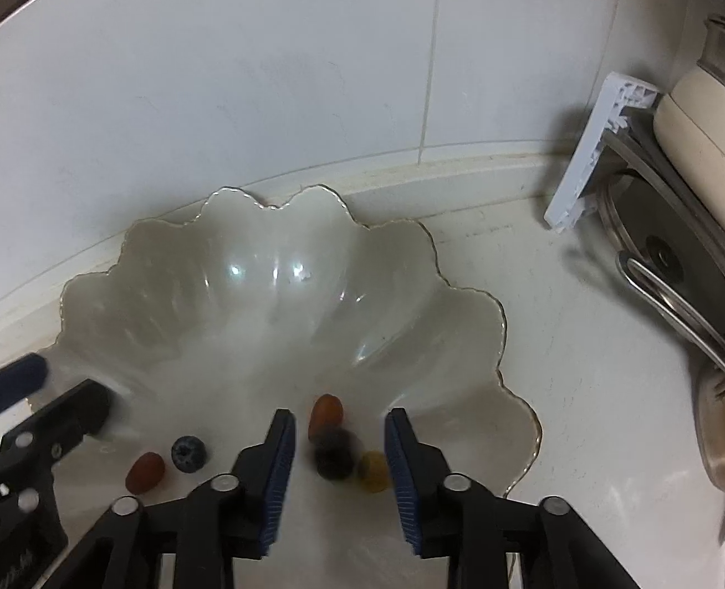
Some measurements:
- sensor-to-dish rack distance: 22.5 centimeters.
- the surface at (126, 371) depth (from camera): 18.7 centimeters.
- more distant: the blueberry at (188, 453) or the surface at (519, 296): The surface at (519, 296).
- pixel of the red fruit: (145, 472)
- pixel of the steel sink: No steel sink in this image.
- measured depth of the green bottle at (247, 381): No green bottle in this image.
